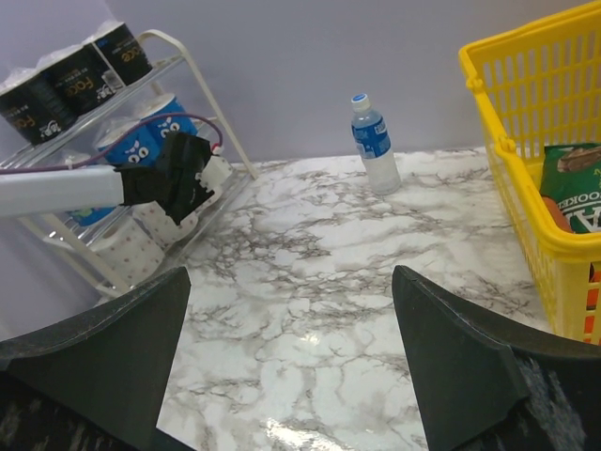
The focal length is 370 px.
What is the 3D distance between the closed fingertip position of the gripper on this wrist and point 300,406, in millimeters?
425

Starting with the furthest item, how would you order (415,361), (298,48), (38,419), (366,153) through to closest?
(298,48)
(366,153)
(415,361)
(38,419)

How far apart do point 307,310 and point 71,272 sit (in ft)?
1.959

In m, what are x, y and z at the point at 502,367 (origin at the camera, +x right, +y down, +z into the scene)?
(0.036, 0.025, 0.066)

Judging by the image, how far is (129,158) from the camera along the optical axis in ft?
2.453

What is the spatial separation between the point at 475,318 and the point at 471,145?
788 millimetres

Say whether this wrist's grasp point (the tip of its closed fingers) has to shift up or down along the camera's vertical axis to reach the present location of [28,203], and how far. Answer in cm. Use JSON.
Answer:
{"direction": "up", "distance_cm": 5.1}

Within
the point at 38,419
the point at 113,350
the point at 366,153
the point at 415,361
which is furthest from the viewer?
the point at 366,153

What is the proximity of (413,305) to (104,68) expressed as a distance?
0.824 m

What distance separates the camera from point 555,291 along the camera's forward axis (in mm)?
350

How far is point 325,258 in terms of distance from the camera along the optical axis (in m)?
0.699

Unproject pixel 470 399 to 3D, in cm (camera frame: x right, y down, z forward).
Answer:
(3.6, 3.7, 8.0)

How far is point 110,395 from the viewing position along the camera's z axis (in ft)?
0.293

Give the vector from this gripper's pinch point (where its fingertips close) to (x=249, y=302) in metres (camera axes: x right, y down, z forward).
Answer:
(-0.094, 0.120, 0.542)

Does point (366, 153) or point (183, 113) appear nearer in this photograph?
point (366, 153)

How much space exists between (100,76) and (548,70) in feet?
2.643

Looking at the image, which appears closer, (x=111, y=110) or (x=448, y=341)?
(x=448, y=341)

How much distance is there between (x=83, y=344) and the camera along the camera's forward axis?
7.9 centimetres

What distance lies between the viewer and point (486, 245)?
585mm

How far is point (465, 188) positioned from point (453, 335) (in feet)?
2.212

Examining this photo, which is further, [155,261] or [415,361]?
[155,261]

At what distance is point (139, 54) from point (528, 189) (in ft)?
2.541

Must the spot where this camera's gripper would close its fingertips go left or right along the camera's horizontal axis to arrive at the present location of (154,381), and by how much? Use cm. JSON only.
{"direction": "left", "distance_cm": 4.0}

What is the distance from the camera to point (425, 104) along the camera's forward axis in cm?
76.5

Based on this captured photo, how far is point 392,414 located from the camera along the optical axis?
0.455m

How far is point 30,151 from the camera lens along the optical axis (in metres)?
0.684

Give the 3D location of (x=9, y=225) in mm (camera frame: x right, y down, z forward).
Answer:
(-602, -5, 748)
